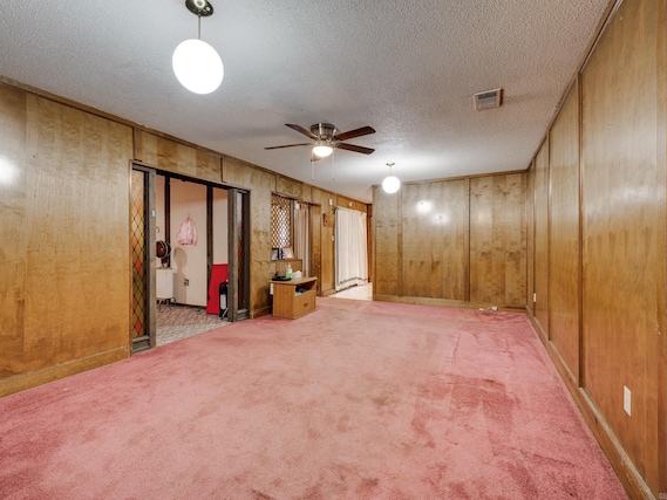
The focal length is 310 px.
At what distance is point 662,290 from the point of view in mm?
1295

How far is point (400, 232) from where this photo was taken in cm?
659

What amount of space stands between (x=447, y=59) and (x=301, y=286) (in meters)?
4.28

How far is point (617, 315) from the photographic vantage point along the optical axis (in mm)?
1722

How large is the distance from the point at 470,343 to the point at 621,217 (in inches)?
98.7

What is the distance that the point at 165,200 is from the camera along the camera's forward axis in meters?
5.92

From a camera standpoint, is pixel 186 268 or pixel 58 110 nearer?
pixel 58 110

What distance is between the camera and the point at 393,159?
4751 mm

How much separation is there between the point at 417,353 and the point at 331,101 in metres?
2.73

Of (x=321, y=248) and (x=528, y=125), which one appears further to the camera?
(x=321, y=248)

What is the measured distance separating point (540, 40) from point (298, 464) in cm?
297

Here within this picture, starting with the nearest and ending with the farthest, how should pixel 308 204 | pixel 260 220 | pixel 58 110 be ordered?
pixel 58 110, pixel 260 220, pixel 308 204

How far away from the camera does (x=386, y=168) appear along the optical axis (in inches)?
206

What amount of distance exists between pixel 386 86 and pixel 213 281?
13.6 feet

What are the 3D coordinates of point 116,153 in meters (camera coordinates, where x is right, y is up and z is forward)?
(-2.25, 0.99, 3.09)

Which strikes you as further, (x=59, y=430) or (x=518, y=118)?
(x=518, y=118)

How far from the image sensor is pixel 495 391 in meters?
2.54

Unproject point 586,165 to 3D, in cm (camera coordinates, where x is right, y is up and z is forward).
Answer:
(170, 57, 216)

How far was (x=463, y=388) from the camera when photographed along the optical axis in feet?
8.51

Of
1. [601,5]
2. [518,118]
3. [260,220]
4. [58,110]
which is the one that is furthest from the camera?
[260,220]

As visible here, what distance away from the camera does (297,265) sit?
6.12 m

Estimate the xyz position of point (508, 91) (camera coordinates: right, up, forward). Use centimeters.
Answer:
(150, 137, 274)

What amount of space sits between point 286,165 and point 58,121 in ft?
9.64
